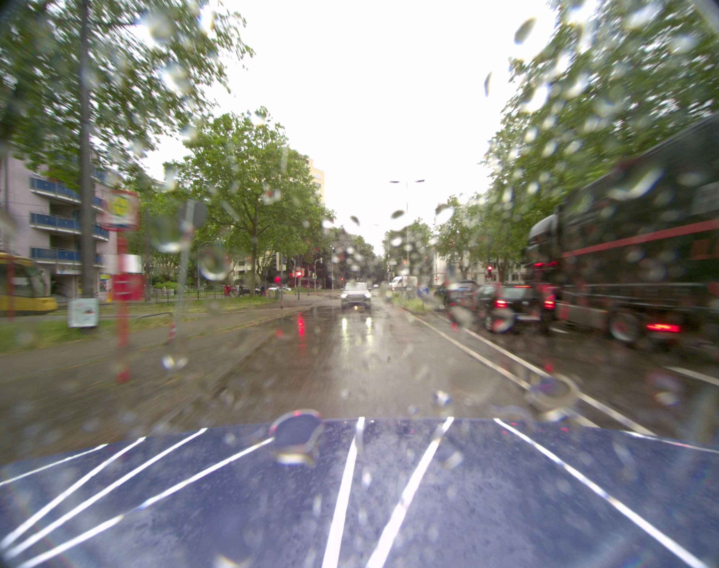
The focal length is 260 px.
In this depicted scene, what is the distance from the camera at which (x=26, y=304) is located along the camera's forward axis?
37.9 feet

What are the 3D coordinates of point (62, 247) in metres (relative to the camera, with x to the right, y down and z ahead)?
(-26.49, -3.21, 23.82)

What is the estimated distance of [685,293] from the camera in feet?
14.3

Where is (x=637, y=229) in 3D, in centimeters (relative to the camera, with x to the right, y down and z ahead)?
(574, -112, 537)

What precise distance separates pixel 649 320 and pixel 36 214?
1392 inches

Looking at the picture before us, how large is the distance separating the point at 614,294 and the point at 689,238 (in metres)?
1.87

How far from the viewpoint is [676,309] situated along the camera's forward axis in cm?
466

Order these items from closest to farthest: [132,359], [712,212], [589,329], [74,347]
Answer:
[712,212]
[132,359]
[589,329]
[74,347]

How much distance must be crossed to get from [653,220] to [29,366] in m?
13.1

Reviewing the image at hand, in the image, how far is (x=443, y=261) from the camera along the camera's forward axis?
65.5m

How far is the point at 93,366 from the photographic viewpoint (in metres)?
5.57

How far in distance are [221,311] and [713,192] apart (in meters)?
18.0

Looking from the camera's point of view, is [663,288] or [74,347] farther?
[74,347]

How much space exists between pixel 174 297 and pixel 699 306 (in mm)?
8540

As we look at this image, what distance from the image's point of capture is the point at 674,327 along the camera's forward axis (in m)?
4.83

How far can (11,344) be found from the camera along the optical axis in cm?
696

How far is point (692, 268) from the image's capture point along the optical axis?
4.45 m

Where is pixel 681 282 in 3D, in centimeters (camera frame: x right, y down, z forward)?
(549, -2, 442)

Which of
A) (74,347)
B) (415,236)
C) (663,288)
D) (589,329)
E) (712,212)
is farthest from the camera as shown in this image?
(415,236)

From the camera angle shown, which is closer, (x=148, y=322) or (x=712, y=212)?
(x=712, y=212)

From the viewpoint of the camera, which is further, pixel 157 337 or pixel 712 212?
pixel 157 337

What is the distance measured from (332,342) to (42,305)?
46.2 feet

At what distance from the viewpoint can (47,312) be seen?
1207 cm
